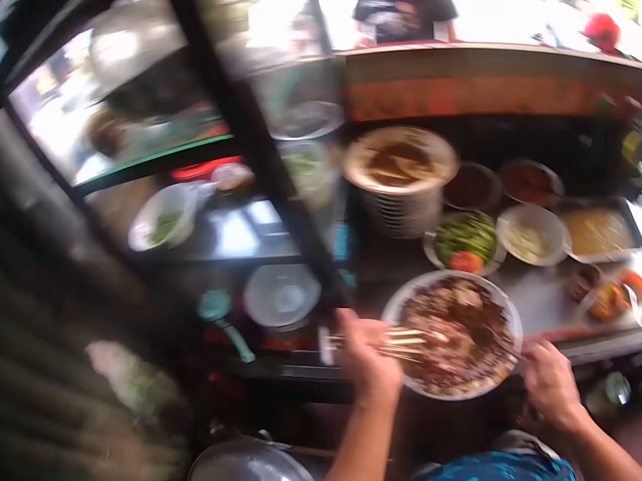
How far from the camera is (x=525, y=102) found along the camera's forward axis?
22.68 inches

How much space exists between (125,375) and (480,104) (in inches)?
38.96

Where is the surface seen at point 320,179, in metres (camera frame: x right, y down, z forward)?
(-0.002, -0.094, 0.500)

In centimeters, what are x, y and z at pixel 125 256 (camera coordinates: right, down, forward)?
(-39.2, 3.1, 55.4)

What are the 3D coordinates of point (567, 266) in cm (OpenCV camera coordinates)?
(53.0, 6.0, 55.2)

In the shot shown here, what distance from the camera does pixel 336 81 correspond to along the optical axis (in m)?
0.629

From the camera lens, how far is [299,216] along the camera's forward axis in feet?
1.398

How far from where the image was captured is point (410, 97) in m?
0.650

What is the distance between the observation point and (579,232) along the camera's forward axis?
538 mm

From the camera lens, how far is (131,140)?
0.437 metres

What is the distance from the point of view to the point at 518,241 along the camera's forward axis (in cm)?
59.1

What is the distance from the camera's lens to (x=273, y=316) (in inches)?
24.99

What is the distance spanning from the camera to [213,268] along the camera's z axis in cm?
71.3
